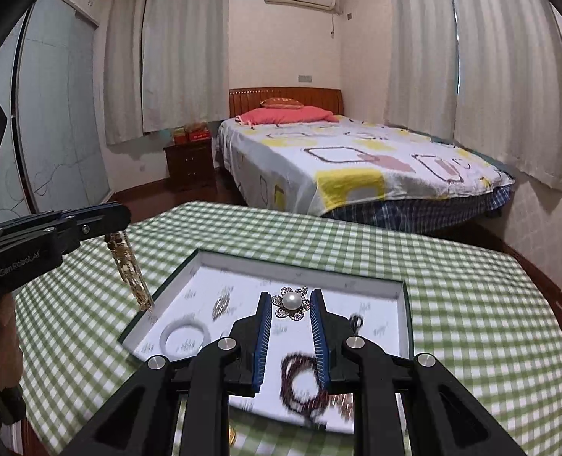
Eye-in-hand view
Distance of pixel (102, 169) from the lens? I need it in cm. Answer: Roughly 191.3 cm.
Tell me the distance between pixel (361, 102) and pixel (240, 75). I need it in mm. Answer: Looks like 1370 mm.
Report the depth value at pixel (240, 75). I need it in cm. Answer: I'd estimate 214.2 cm.
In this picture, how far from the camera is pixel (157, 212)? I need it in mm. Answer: That's 1782 mm.
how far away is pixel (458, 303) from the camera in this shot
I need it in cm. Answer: I'd say 27.5 cm.
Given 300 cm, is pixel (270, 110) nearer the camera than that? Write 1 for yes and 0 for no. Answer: 1
